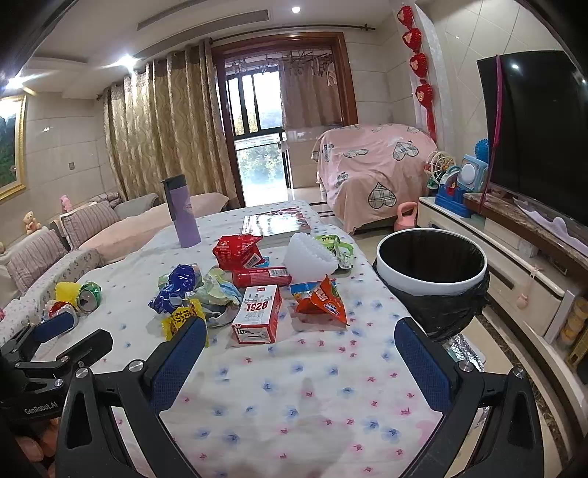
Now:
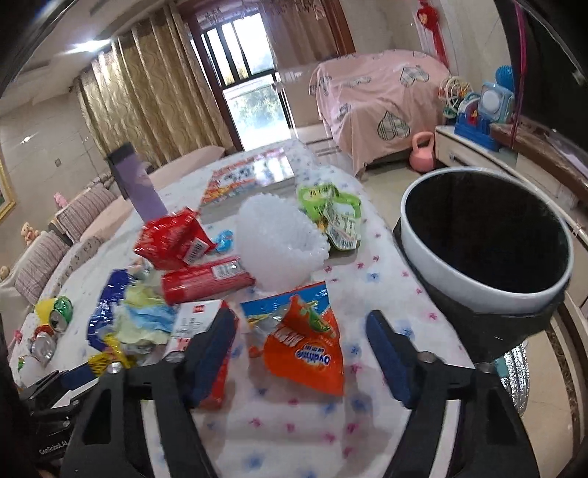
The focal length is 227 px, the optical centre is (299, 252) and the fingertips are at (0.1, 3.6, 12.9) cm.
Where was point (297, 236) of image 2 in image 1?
[323, 254]
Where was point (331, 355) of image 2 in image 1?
[339, 312]
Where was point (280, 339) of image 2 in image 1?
[318, 295]
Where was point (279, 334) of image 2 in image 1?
[318, 292]
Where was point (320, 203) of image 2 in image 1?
[329, 245]
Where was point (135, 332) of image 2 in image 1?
[221, 294]
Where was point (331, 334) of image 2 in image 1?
[340, 300]
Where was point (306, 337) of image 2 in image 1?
[329, 298]
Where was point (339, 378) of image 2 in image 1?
[344, 321]
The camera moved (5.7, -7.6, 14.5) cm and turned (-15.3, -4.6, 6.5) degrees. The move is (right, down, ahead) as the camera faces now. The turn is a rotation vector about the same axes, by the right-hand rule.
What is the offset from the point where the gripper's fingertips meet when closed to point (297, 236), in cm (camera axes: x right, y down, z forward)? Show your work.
Match in image 1: (323, 254)
Lens distortion: small
Without the rotation = (323, 254) rotated by (15.3, 4.6, -6.5) degrees = (339, 188)
Parallax in y = 188 - 236 = -48 px
Pixels from centre = 188 - 252 = -64 px
Depth = (focal length * move down - pixels from centre * move ahead) / parallax = (227 * (-7.6) - (-64) * 14.5) / (-48) = (-1725.2 - (-928)) / (-48) = -797.2 / (-48) = 16.6 cm
Right of the camera = (x - centre x) * depth / focal length = (297 - 299) * 16.6 / 227 = -0.1 cm
Down from the camera = (y - centre y) * depth / focal length = (236 - 252) * 16.6 / 227 = -1.2 cm
Offset = (right, down, depth) - fingertips = (-0.1, -1.2, 16.6) - (0.1, 3.6, 12.9) = (-0.2, -4.8, 3.7) cm
Would closing now pinch that exact spot? no
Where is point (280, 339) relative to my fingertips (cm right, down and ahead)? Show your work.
Match in image 1: (318, 295)
Lens distortion: small
Without the rotation = (318, 295) rotated by (15.3, 4.6, -6.5) degrees = (338, 231)
Parallax in y = 231 - 339 = -108 px
Pixels from centre = 231 - 252 = -21 px
Depth = (focal length * move down - pixels from centre * move ahead) / parallax = (227 * (-7.6) - (-21) * 14.5) / (-108) = (-1725.2 - (-304.5)) / (-108) = -1420.7 / (-108) = 13.2 cm
Right of the camera: about -1.1 cm
Down from the camera: about 5.4 cm
Offset = (right, down, depth) - fingertips = (-1.1, 5.4, 13.2) - (0.1, 3.6, 12.9) = (-1.2, 1.8, 0.3) cm
Would closing now pinch that exact spot? maybe
